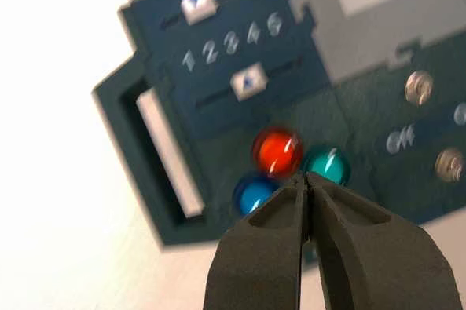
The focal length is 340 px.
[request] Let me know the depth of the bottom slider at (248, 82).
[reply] approx. 21 cm
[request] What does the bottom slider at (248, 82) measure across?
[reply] approx. 2 cm
